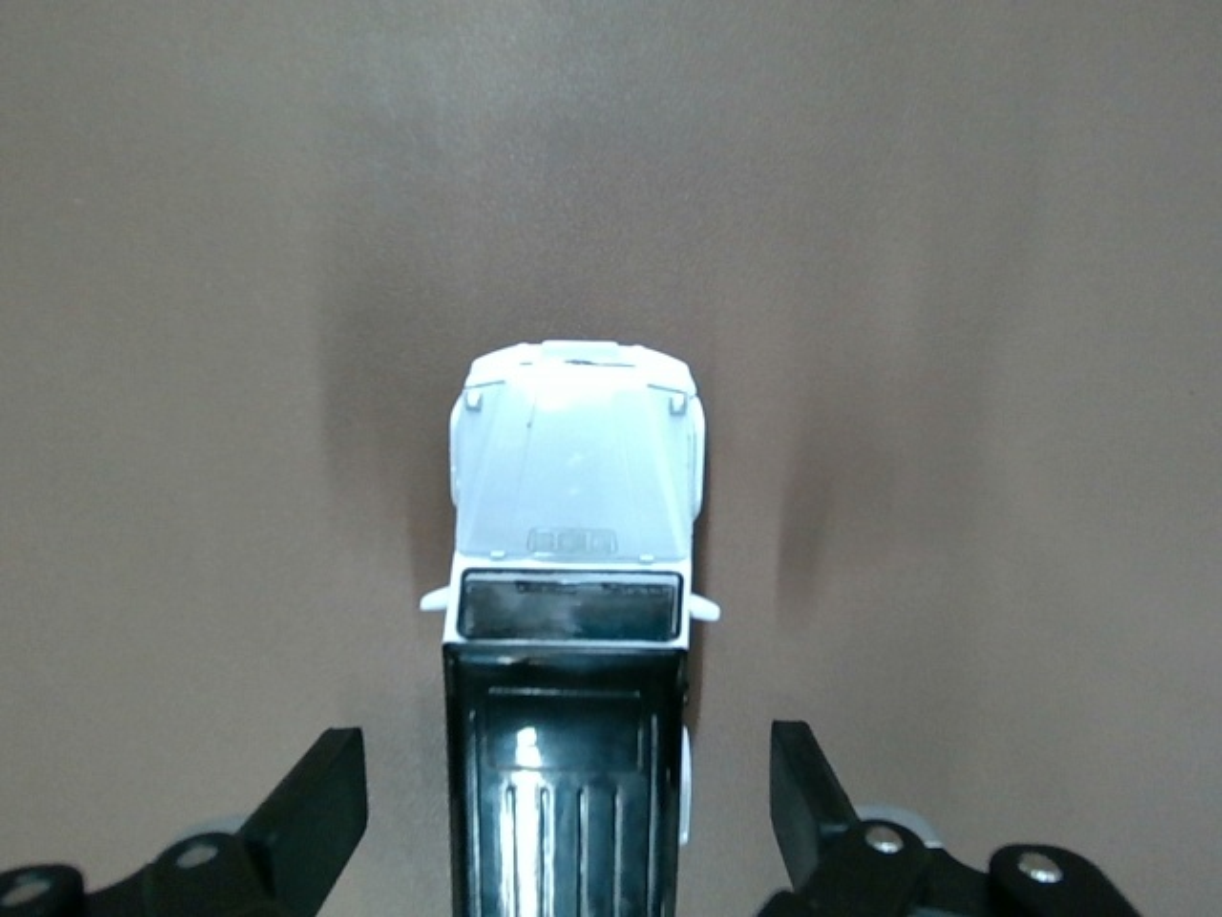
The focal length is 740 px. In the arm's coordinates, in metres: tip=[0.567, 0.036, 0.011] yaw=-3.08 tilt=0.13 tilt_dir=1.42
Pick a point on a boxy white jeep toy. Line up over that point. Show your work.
Boxy white jeep toy: at (573, 631)
Where the gripper would land: (570, 746)
Error right in the picture ≈ 0.004 m
Error up in the picture ≈ 0.040 m
Picture right, in the arm's axes = (cos(yaw), sin(yaw)) = (cos(-3.08), sin(-3.08)) = (-0.998, -0.062)
Picture up, in the arm's axes = (-sin(yaw), cos(yaw)) = (0.062, -0.998)
Move = error right × picture right + error up × picture up = 0.004 × (-0.998, -0.062) + 0.040 × (0.062, -0.998) = (-0.002, -0.040) m
Goal = tip + move = (0.567, 0.036) + (-0.002, -0.040) = (0.565, -0.004) m
Distance to move = √((-0.002)² + (-0.040)²) = 0.040 m
Lined up already (within 0.02 m)? 0.040 ≥ 0.02, so no
